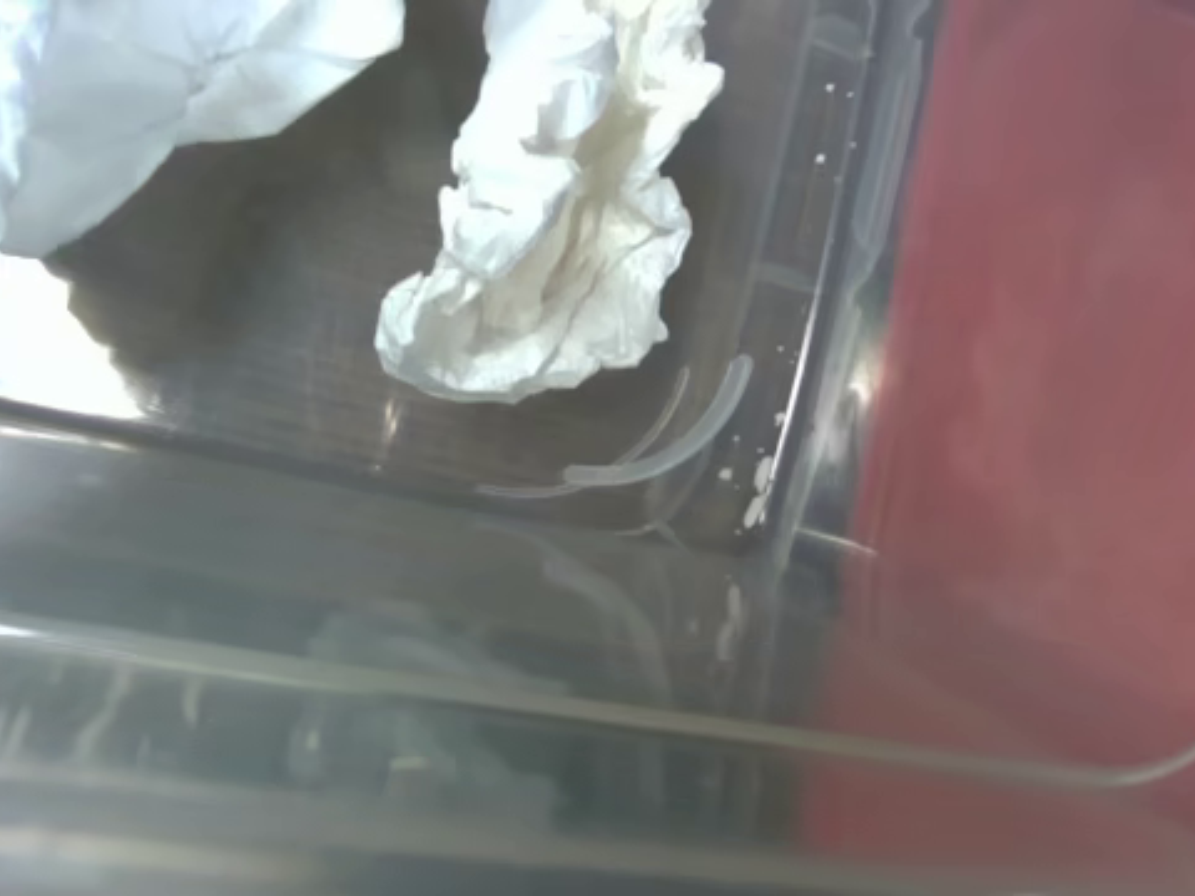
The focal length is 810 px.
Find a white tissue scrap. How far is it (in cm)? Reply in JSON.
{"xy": [529, 312], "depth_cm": 11.5}
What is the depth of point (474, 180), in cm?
10.8
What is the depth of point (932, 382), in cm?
15.0
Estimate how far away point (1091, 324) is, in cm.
16.0
